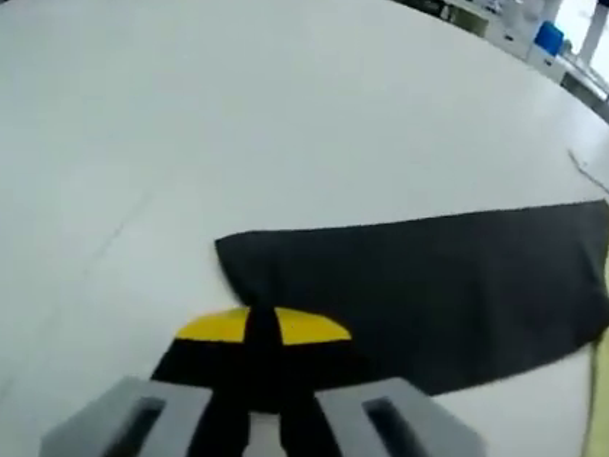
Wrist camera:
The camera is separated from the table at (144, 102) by 20.4 cm.
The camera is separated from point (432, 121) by 26.8 cm.
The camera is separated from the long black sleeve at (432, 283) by 15.2 cm.
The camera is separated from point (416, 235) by 17.1 cm.
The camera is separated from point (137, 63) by 24.2 cm.
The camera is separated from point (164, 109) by 20.3 cm.
